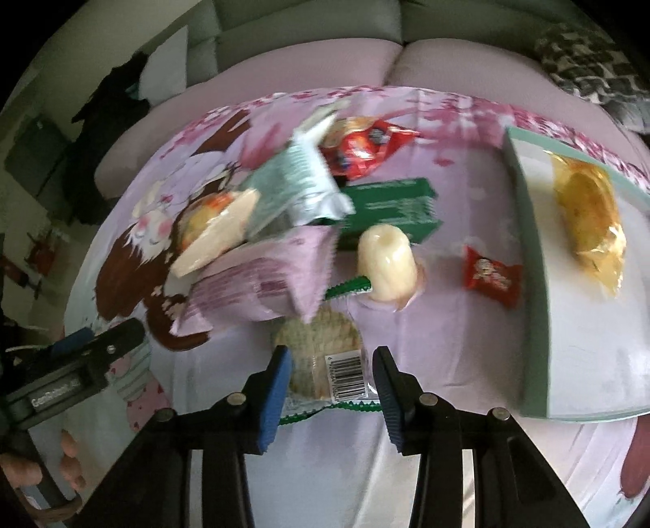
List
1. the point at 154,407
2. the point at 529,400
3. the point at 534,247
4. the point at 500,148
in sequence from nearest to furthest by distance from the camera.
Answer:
the point at 529,400
the point at 534,247
the point at 154,407
the point at 500,148

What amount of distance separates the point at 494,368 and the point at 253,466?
155 mm

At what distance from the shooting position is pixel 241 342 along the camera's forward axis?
0.16m

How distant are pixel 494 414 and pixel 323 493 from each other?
0.343 feet

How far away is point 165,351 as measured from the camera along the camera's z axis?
167mm

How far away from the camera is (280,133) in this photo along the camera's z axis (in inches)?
9.63

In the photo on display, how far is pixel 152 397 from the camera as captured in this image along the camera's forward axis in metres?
0.15

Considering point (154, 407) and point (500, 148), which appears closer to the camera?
point (154, 407)

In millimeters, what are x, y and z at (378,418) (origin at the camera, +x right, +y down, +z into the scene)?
(26, 71, 120)

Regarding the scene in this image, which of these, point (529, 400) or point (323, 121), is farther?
point (323, 121)

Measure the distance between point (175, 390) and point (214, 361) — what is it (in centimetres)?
4.6

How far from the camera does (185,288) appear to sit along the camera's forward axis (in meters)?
0.19

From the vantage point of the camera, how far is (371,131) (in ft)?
0.52

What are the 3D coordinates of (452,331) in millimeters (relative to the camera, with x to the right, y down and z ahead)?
(70, 25, 129)

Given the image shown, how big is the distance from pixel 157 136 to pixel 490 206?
838mm

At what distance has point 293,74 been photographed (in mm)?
390

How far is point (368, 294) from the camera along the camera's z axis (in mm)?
144
